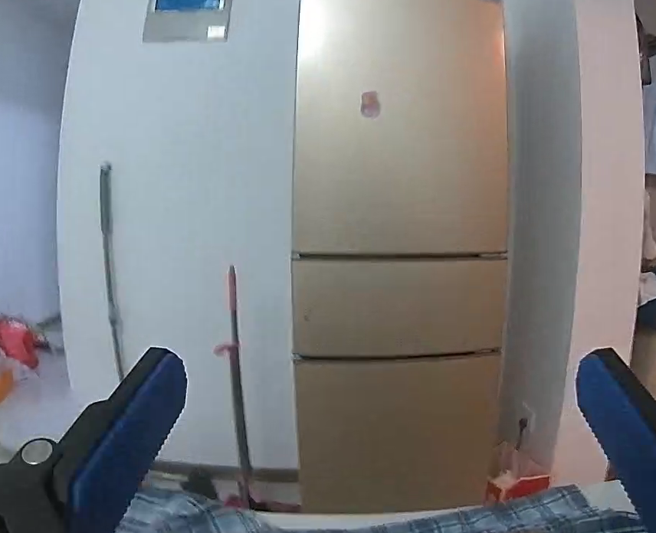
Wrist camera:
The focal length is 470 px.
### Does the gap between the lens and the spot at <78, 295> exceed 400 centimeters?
No

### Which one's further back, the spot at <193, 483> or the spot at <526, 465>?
spot at <193, 483>

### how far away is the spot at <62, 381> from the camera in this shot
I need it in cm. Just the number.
244

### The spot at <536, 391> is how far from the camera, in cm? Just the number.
141

